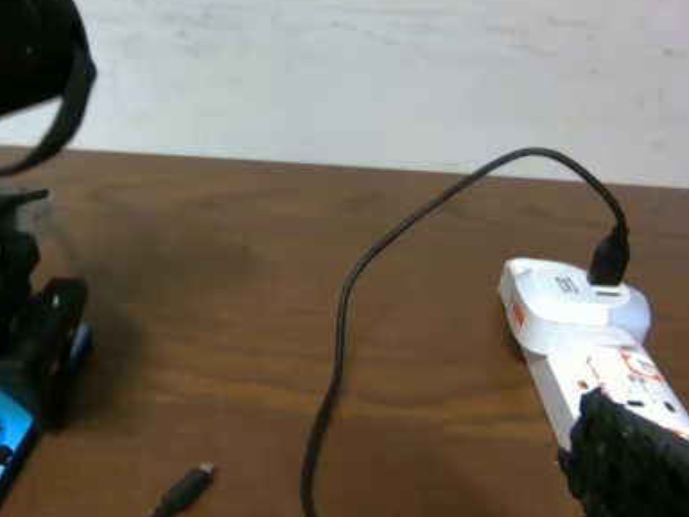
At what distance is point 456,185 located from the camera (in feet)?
1.949

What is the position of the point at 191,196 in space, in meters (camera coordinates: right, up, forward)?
(-0.145, 0.059, 0.535)

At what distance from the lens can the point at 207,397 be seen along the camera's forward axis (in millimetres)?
327

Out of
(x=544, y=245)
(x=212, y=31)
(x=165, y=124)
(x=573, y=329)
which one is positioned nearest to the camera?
(x=573, y=329)

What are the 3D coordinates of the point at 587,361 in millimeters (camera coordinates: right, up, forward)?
(133, -57, 345)

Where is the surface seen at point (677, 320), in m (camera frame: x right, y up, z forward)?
(0.227, -0.042, 0.435)

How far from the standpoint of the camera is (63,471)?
0.903ft

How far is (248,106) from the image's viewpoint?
0.588m

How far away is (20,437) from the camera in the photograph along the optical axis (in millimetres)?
279

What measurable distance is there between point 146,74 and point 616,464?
57.7cm

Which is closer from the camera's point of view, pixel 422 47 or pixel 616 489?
pixel 616 489

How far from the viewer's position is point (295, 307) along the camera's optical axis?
0.406 metres

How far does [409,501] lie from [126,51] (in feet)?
1.601

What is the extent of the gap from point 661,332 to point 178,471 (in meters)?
0.329

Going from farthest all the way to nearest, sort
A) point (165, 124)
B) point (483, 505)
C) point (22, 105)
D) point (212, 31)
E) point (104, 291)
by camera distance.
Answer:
point (165, 124) → point (212, 31) → point (104, 291) → point (483, 505) → point (22, 105)

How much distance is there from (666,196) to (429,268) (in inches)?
11.70

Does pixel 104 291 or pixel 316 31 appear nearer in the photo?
pixel 104 291

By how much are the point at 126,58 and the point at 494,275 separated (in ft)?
1.329

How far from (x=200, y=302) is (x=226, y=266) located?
0.160 feet

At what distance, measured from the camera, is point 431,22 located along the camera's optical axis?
0.552 m

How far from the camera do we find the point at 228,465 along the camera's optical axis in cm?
29.0

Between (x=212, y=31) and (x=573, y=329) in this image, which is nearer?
(x=573, y=329)

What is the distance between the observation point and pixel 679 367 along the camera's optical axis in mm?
392
